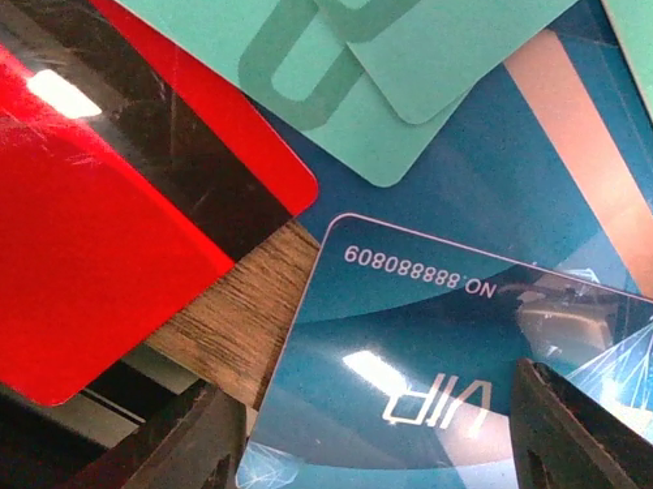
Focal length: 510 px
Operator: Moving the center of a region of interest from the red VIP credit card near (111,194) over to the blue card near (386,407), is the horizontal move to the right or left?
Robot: right
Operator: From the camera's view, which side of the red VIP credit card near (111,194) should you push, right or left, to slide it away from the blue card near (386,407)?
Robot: right
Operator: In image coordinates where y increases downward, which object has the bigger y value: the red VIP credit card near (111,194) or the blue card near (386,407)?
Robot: the blue card
